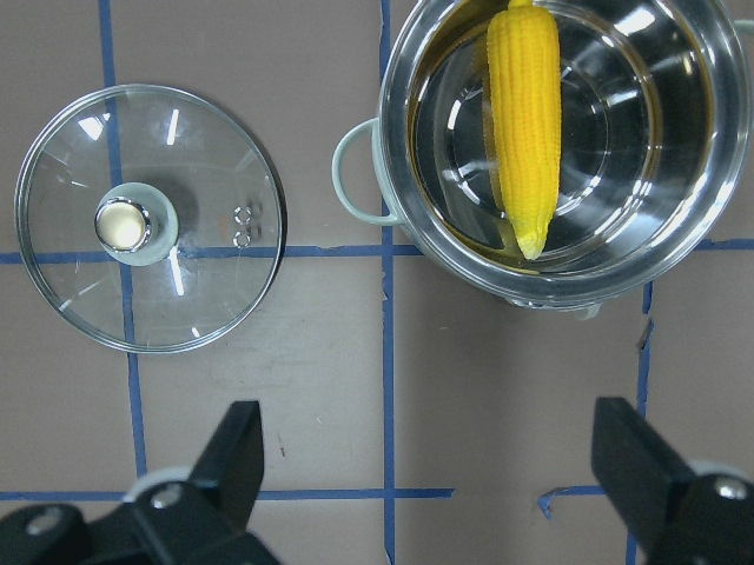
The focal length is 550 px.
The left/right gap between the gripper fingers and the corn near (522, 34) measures 8 cm to the right.
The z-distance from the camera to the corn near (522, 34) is 39 cm.
